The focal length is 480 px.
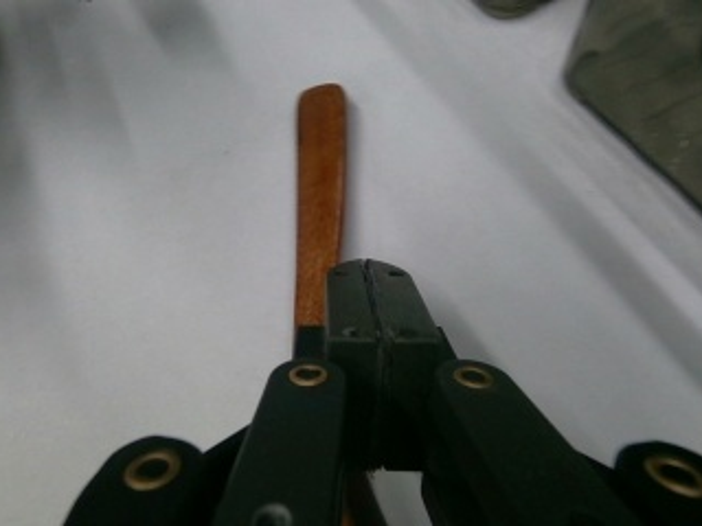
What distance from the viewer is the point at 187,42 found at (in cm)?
17.4

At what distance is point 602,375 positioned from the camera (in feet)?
0.358

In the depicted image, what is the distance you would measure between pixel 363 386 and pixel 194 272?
0.076 metres

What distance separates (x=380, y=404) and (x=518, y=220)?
74 millimetres

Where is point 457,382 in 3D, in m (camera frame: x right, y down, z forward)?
(0.015, 0.017, 0.068)

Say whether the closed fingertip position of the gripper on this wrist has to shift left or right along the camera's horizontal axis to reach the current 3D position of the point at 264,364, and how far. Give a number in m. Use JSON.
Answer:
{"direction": "left", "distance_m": 0.022}

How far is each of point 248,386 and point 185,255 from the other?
4.4 cm

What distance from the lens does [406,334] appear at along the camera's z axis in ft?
0.242

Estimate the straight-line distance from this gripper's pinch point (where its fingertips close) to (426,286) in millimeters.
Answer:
21

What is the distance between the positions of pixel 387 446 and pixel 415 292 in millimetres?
27

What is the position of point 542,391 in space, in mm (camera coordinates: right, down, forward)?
(42, 29, 109)

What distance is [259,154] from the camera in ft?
0.483

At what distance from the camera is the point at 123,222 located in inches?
5.58

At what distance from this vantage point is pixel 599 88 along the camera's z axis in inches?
5.16

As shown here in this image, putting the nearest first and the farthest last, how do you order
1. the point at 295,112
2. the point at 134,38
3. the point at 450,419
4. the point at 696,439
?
the point at 450,419
the point at 696,439
the point at 295,112
the point at 134,38

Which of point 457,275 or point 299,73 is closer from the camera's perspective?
point 457,275

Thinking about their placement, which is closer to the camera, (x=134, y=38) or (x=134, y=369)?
(x=134, y=369)

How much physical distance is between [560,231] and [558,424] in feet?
0.157

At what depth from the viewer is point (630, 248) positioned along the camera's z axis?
0.397ft

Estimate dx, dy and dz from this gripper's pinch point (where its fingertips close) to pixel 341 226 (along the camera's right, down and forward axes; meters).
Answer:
(-0.003, -0.016, 0.016)

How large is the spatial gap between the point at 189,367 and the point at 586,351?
0.095m

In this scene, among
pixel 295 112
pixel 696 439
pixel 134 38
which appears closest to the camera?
pixel 696 439

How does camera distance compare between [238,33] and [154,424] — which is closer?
[154,424]

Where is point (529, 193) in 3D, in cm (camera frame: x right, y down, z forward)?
(4.7, -1.8, 13.1)

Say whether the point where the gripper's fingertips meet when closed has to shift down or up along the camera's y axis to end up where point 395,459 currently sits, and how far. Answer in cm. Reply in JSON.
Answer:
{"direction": "down", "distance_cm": 2.4}

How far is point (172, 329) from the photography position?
125 millimetres

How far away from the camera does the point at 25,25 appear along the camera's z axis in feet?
0.627
